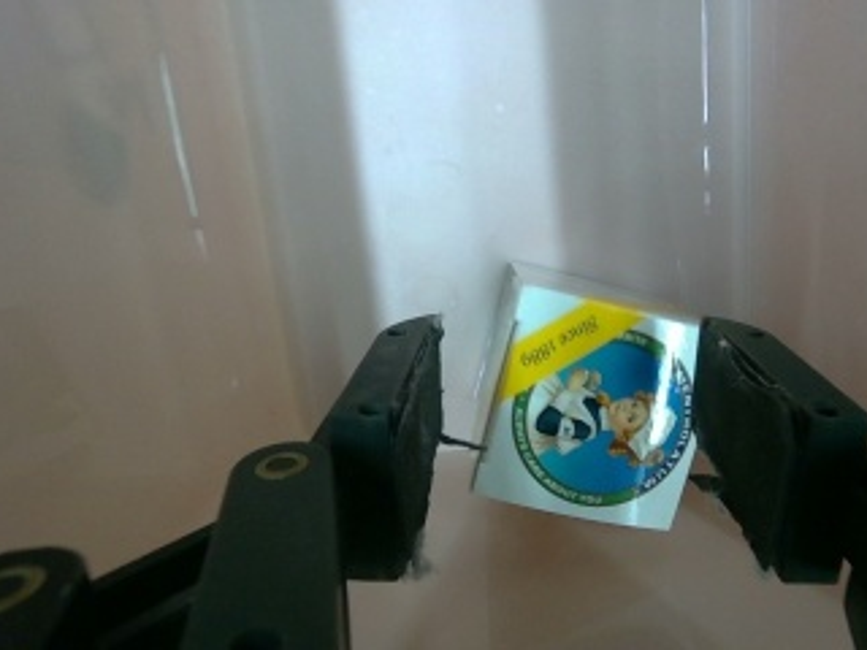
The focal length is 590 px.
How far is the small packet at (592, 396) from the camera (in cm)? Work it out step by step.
Real size ≈ 4.7 cm
Edge pixels: (565, 512), (617, 294)
Size in pixels = sqrt((617 - 565)^2 + (512 - 294)^2) = 224 px
Distance = focal length * real size / size in pixels = 590 * 4.7 / 224 = 12.4 cm
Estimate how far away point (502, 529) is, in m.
0.197
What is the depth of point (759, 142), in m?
0.169
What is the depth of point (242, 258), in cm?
17.2
